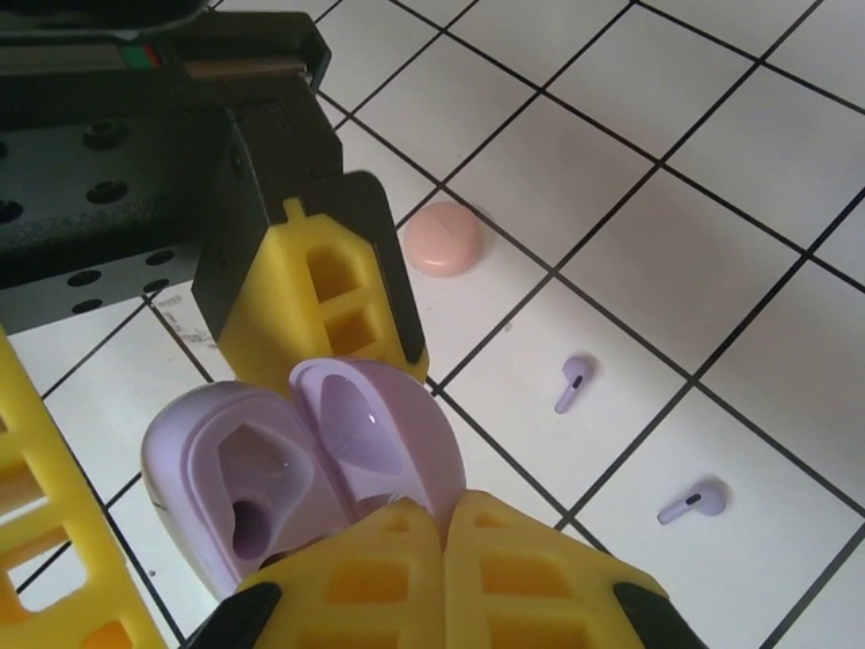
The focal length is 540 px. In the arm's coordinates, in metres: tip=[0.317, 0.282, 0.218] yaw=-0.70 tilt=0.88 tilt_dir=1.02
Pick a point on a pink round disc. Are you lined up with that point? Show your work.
Pink round disc: at (442, 239)
Spot straight below the gripper: (509, 545)
Gap right in the picture ≈ -0.028 m
Gap up in the picture ≈ 0.175 m
Picture right, in the arm's axes = (cos(yaw), sin(yaw)) = (cos(-0.70), sin(-0.70)) = (0.765, -0.644)
Picture up, in the arm's axes = (-sin(yaw), cos(yaw)) = (0.644, 0.765)
Move = gap right × picture right + gap up × picture up = -0.028 × (0.765, -0.644) + 0.175 × (0.644, 0.765) = (0.091, 0.152) m
New position = tip + move = (0.317, 0.282) + (0.091, 0.152) = (0.408, 0.434) m
Length of the move = √(0.091² + 0.152²) = 0.177 m
Lined up (within 0.02 m)? 0.177 ≥ 0.02, so no
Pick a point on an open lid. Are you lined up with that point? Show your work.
Open lid: at (372, 433)
Spot straight below the gripper: (509, 545)
Gap right in the picture ≈ -0.010 m
Gap up in the picture ≈ 0.015 m
Picture right, in the arm's axes = (cos(yaw), sin(yaw)) = (cos(-0.70), sin(-0.70)) = (0.765, -0.644)
Picture up, in the arm's axes = (-sin(yaw), cos(yaw)) = (0.644, 0.765)
Move = gap right × picture right + gap up × picture up = -0.010 × (0.765, -0.644) + 0.015 × (0.644, 0.765) = (0.002, 0.018) m
New position = tip + move = (0.317, 0.282) + (0.002, 0.018) = (0.319, 0.300) m
Length of the move = √(0.002² + 0.018²) = 0.018 m
Lined up (within 0.02 m)? 0.018 < 0.02, so yes
